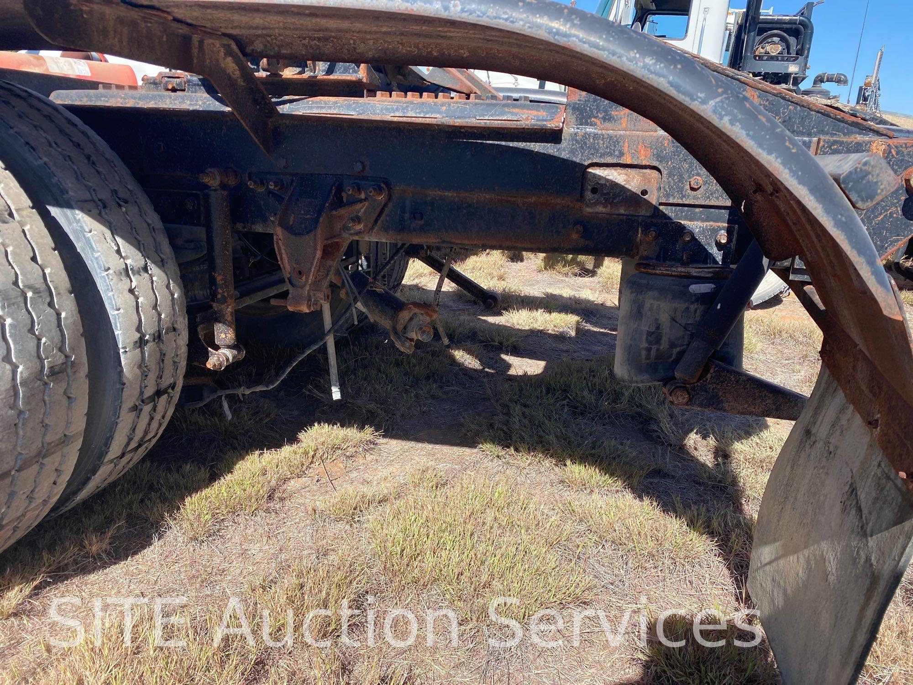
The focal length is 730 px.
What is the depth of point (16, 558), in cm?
152.4
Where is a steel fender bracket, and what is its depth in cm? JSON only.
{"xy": [736, 393], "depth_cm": 162.4}
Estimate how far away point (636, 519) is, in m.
1.77
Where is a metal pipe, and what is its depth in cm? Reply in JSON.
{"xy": [221, 267], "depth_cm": 167.0}
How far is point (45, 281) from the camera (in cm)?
132.9
